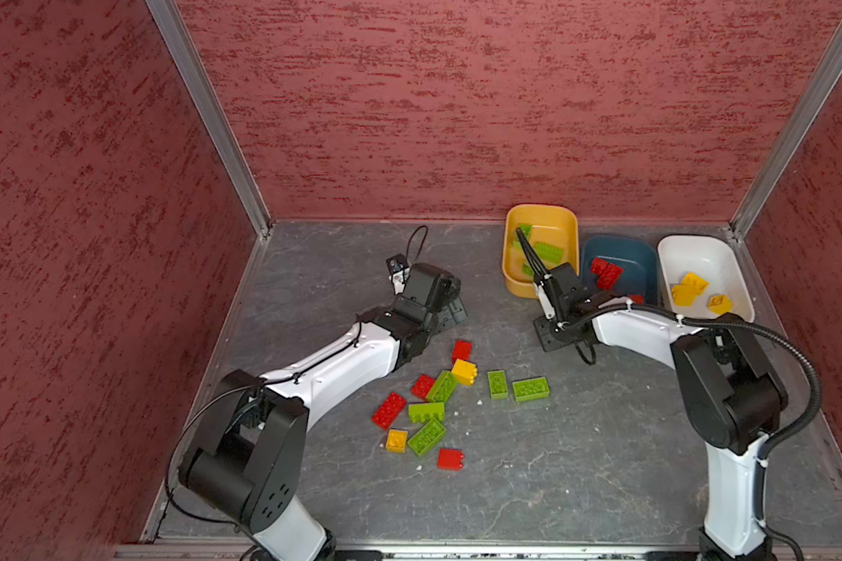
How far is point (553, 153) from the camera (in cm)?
110.8
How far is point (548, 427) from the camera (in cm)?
91.2
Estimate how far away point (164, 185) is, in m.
0.893
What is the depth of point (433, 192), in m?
1.201
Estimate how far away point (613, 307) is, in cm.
71.8
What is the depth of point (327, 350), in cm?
56.6
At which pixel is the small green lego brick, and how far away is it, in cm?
(498, 383), 94.7 cm
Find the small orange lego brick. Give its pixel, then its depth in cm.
(396, 441), 88.3 cm
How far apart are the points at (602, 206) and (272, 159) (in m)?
0.786
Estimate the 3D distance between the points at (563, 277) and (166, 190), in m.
0.723
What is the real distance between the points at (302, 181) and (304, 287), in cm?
25.9
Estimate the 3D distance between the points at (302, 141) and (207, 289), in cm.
37.2
